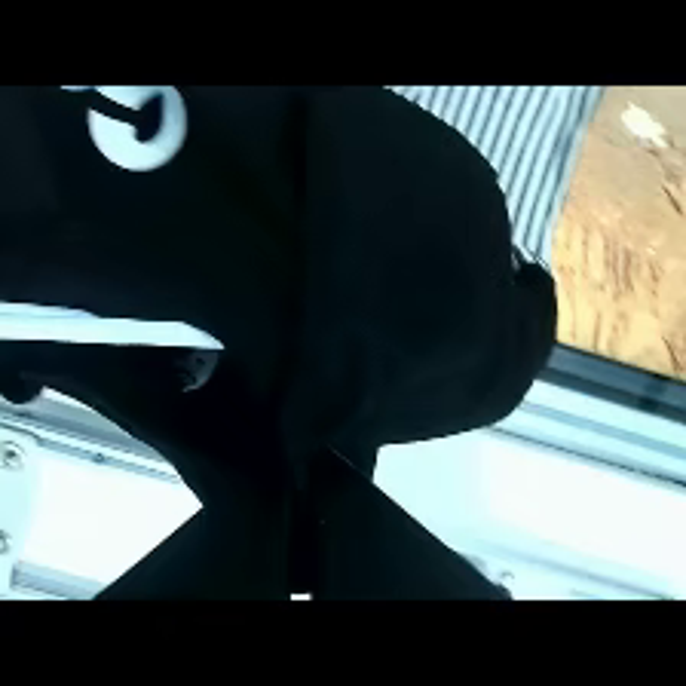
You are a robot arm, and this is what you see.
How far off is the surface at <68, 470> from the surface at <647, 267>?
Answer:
about 40.1cm
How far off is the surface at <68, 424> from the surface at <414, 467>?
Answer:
about 24.1cm
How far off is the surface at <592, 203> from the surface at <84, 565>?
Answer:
about 42.6cm
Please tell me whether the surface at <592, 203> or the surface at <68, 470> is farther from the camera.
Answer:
the surface at <68, 470>
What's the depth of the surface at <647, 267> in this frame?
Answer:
about 42.4cm
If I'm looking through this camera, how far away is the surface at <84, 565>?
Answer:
about 52.6cm
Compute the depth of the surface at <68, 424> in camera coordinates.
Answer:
about 48.7cm
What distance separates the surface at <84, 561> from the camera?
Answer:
about 52.5cm
